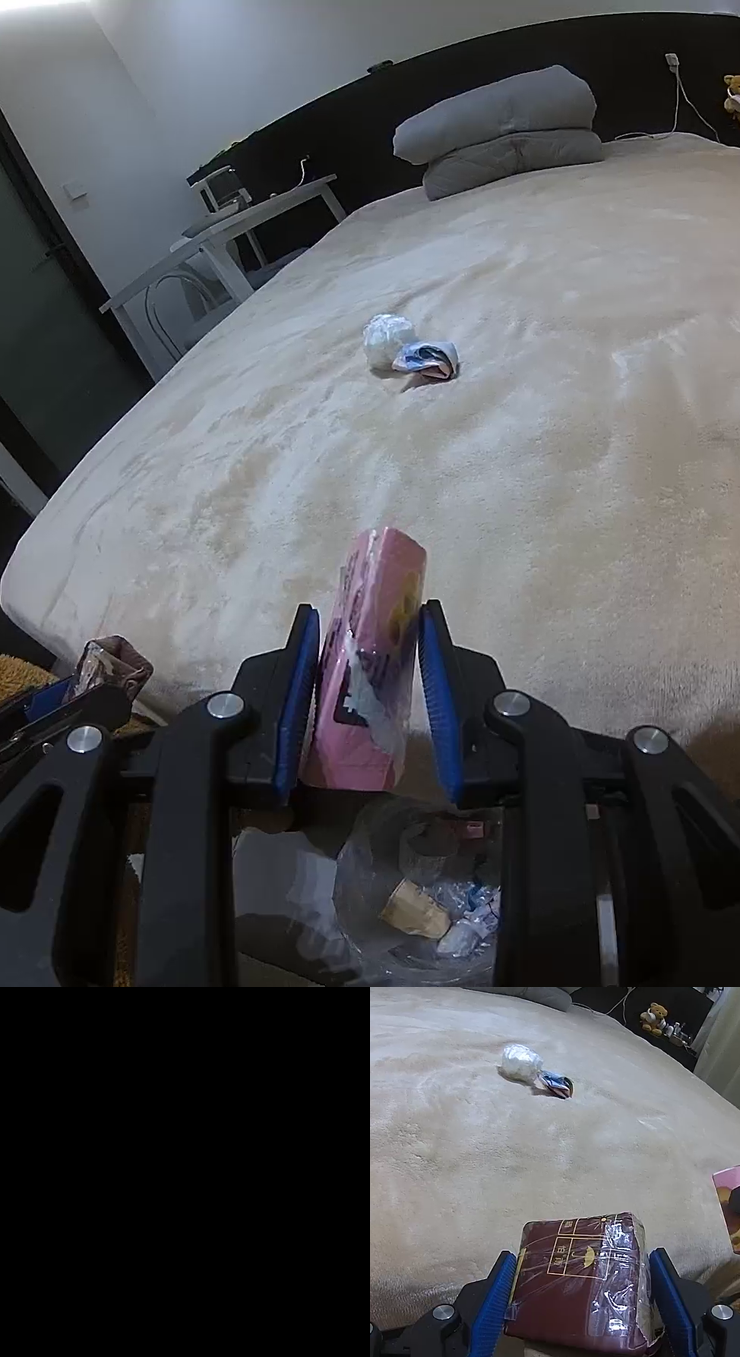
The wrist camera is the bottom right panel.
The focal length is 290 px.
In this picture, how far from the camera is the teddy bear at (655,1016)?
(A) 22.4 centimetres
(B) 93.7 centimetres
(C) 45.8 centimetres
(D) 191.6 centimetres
D
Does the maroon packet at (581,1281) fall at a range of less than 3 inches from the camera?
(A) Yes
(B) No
B
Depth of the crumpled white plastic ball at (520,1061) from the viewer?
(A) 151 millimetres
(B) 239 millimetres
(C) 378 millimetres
C
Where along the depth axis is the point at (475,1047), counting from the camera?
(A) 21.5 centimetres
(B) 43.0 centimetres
B
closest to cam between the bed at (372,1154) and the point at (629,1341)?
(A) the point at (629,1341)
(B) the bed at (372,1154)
A
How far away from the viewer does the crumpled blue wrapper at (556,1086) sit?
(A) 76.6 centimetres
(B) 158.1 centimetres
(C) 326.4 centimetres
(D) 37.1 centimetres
D
